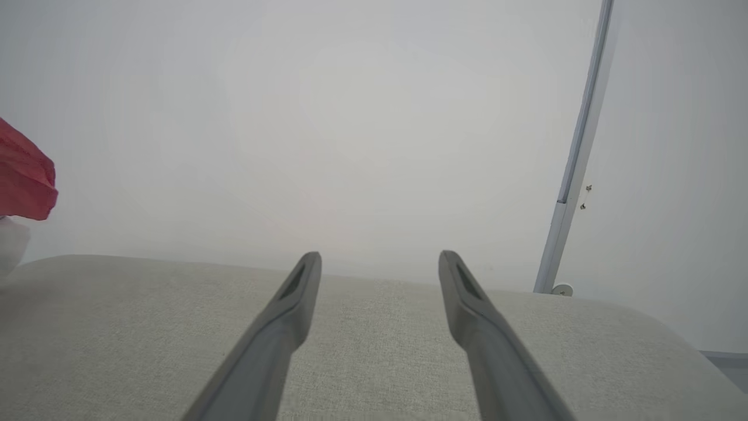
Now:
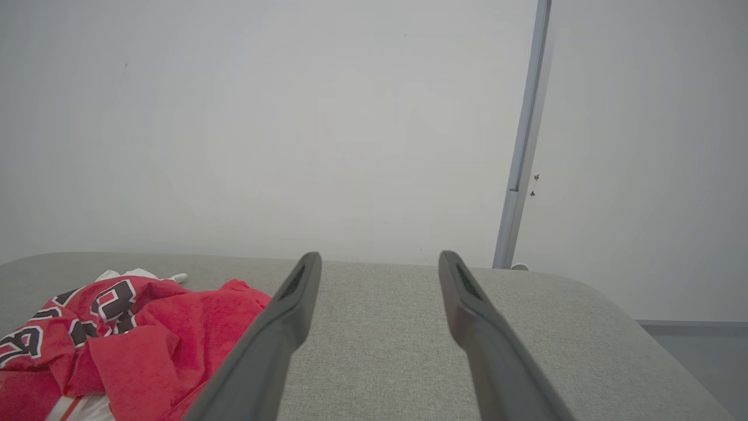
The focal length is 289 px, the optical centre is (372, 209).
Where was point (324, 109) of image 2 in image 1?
[350, 107]
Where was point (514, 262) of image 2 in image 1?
[556, 282]
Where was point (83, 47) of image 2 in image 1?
[99, 38]
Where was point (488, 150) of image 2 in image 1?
[535, 156]
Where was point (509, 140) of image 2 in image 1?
[560, 145]
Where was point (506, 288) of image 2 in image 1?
[561, 323]
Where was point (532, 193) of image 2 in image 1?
[582, 206]
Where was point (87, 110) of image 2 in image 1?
[102, 106]
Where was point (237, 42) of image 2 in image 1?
[258, 33]
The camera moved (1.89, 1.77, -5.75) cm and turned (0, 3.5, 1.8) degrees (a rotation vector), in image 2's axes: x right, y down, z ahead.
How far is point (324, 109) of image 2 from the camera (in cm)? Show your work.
Same point in image 1: (350, 107)
Lens distortion: small
Without the rotation = (350, 107) rotated by (0, -3.5, -1.8) degrees = (329, 107)
Disparity in x = 329 − 324 = 5 px, too small to triangulate
Depth by eye ≈ 55.8 cm
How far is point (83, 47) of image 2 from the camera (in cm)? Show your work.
Same point in image 1: (99, 38)
Lens distortion: too large to triangulate
Depth by eye ≈ 53.1 cm
